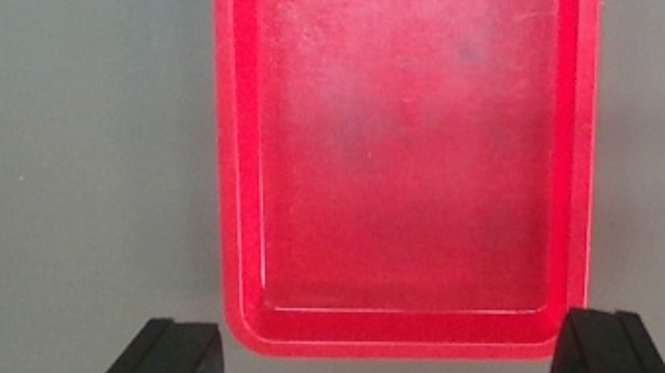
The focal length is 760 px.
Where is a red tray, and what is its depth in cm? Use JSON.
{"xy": [409, 38], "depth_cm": 55.2}
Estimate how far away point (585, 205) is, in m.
0.545
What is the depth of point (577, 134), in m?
0.536
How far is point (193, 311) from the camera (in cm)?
58.3
